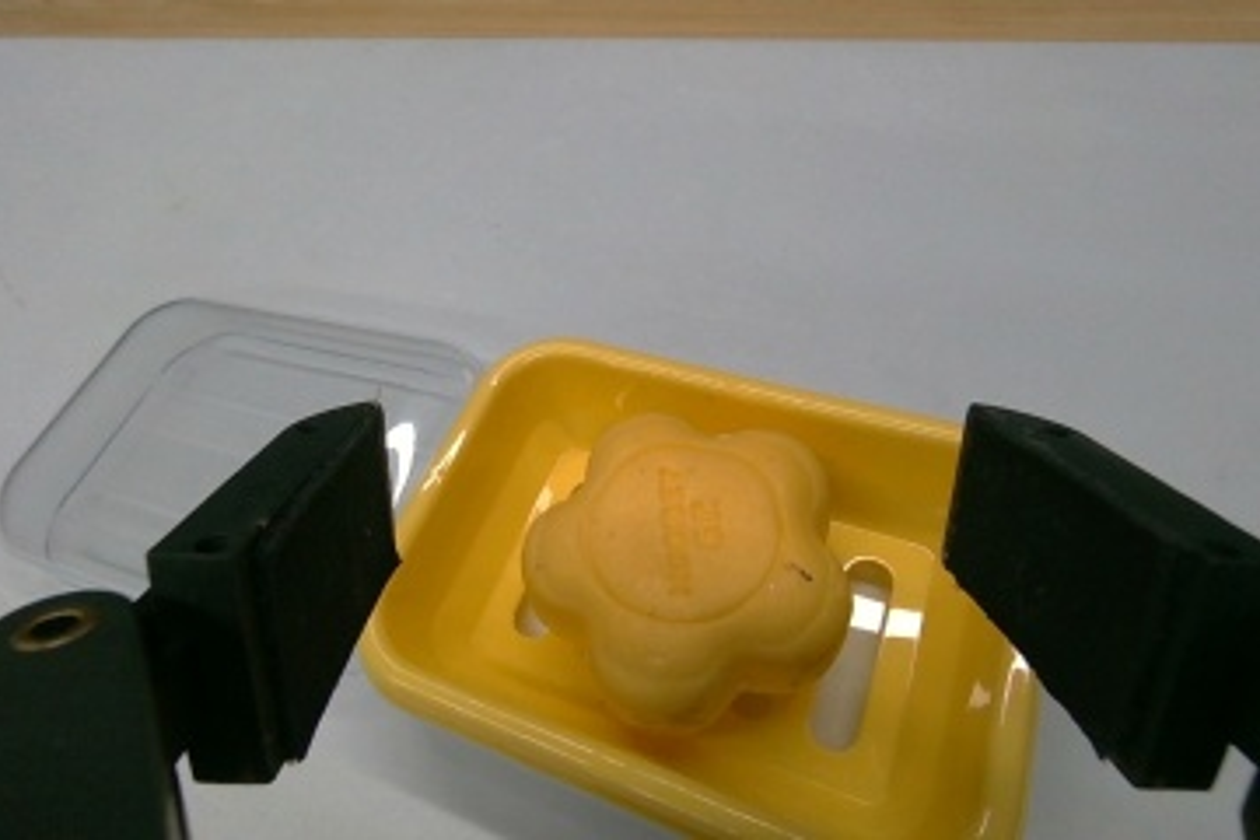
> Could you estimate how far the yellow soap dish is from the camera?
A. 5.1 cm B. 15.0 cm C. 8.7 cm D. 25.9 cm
B.
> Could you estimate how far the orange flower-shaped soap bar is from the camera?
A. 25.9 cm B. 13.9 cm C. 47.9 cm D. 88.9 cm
B.
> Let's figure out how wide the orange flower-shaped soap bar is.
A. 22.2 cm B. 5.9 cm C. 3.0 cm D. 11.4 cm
B.
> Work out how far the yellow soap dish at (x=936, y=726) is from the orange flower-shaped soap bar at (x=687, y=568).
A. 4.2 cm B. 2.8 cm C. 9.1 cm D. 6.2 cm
D.
